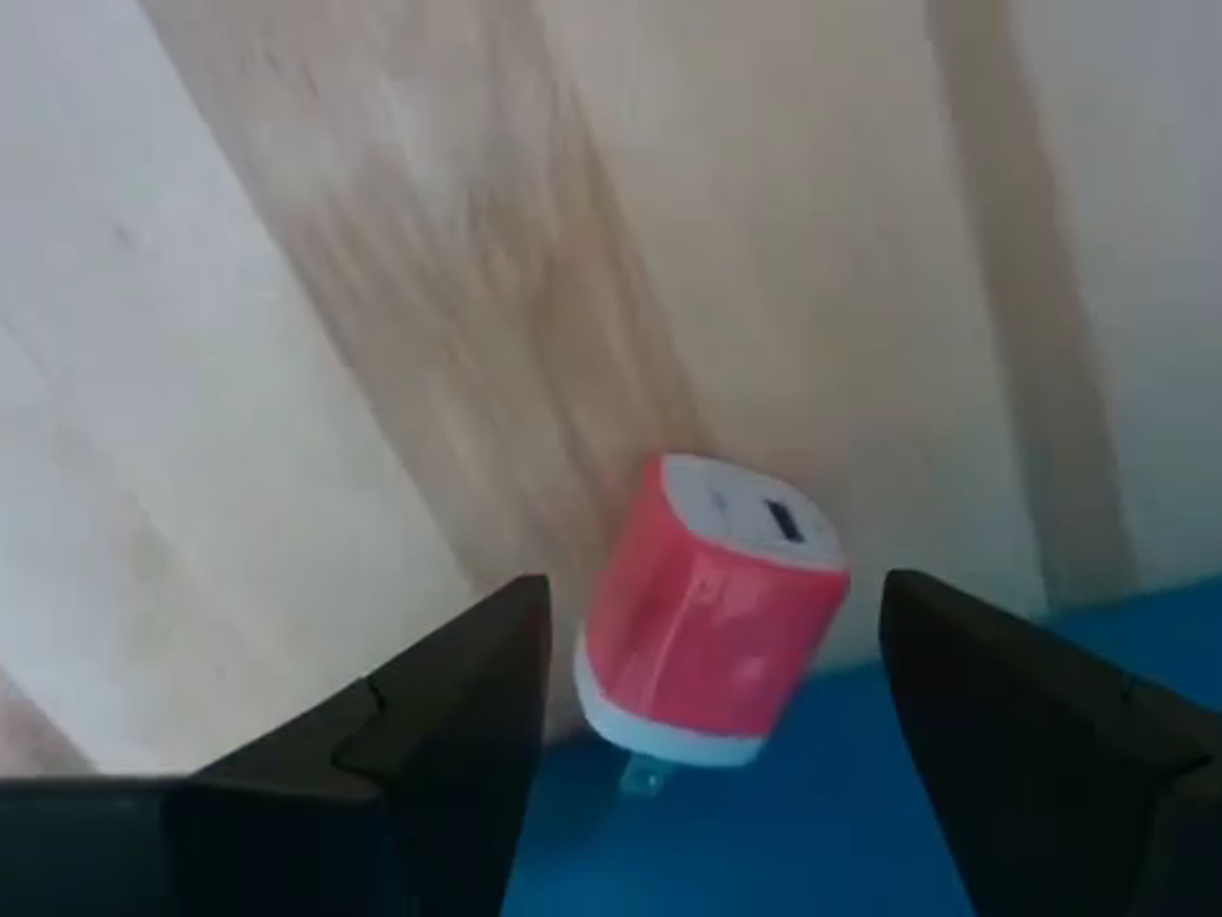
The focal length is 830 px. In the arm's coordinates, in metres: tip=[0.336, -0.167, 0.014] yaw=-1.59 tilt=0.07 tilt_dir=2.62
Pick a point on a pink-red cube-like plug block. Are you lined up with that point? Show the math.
Pink-red cube-like plug block: pixel (711, 612)
Where the gripper would land: (728, 611)
Error right in the picture ≈ -0.002 m
Error up in the picture ≈ 0.002 m
Picture right, in the arm's axes = (cos(yaw), sin(yaw)) = (cos(-1.59), sin(-1.59)) = (-0.019, -1.000)
Picture up, in the arm's axes = (-sin(yaw), cos(yaw)) = (1.000, -0.019)
Move = error right × picture right + error up × picture up = -0.002 × (-0.019, -1.000) + 0.002 × (1.000, -0.019) = (0.002, 0.002) m
New position = tip + move = (0.336, -0.167) + (0.002, 0.002) = (0.338, -0.165) m
Length of the move = √(0.002² + 0.002²) = 0.003 m
Lined up (within 0.02 m)? 0.003 < 0.02, so yes
